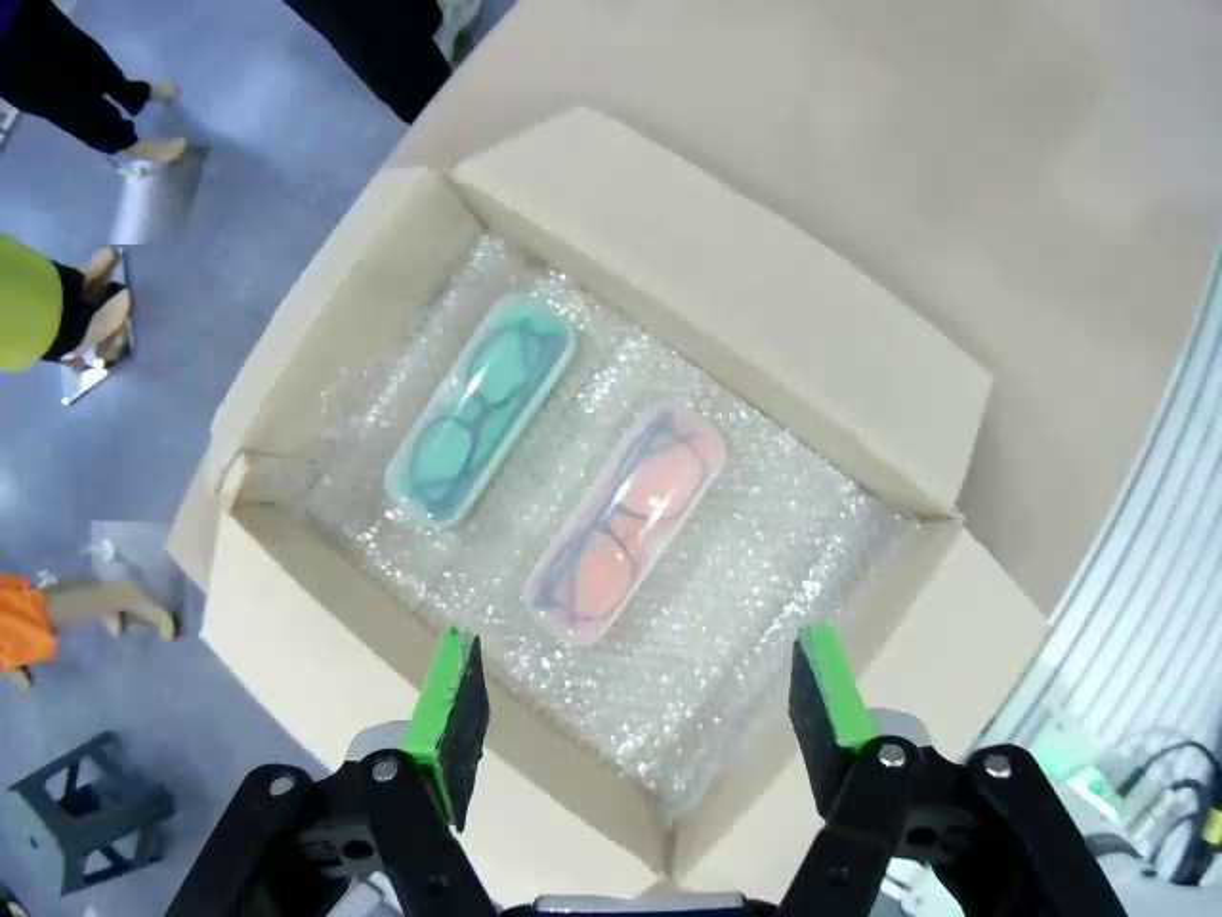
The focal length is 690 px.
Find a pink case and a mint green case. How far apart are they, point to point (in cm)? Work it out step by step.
Pink case: at (669, 459), depth ~ 44.8 cm
Mint green case: at (520, 352), depth ~ 44.3 cm
Offset across the image ~ 11.9 cm
Depth offset = 44.8 - 44.3 = 0.5 cm
Distance = sqrt(offset across the image**2 + depth offset**2) = sqrt(11.9**2 + 0.5**2) = 11.9 cm
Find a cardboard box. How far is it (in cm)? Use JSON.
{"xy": [707, 268], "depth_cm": 37.7}
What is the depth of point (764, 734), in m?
0.395
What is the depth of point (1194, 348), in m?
0.514
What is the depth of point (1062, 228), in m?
0.414
